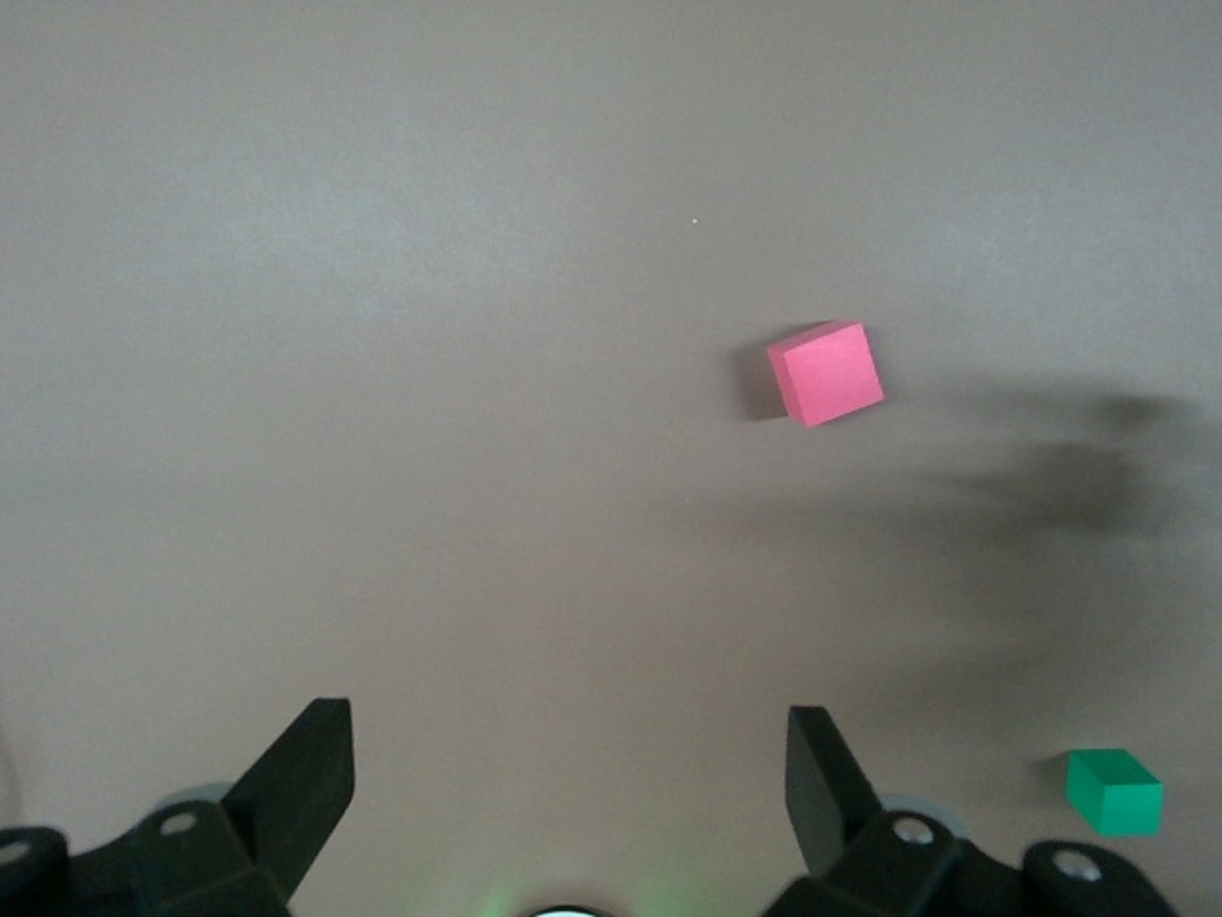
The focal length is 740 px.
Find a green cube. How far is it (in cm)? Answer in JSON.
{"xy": [1114, 791], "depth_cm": 61.6}
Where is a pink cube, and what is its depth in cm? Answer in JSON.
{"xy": [827, 373], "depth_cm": 53.2}
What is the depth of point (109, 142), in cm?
55.5
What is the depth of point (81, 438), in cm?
60.8
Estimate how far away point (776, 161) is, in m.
0.556
